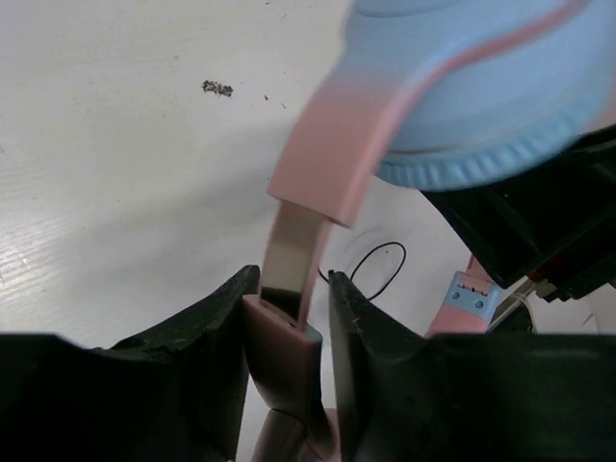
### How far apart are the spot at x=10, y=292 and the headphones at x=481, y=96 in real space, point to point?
31 cm

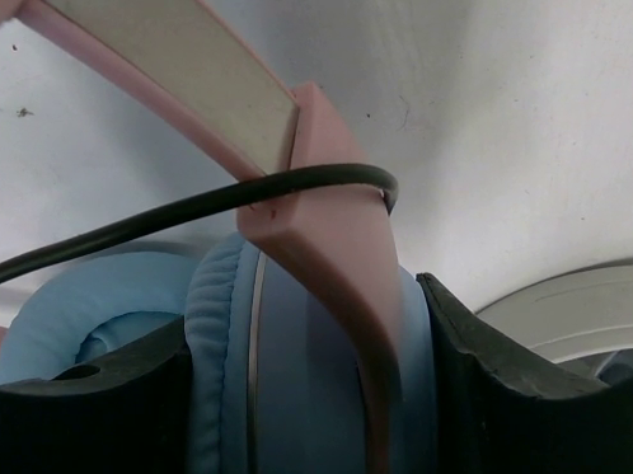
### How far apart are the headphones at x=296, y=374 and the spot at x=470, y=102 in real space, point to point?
9 cm

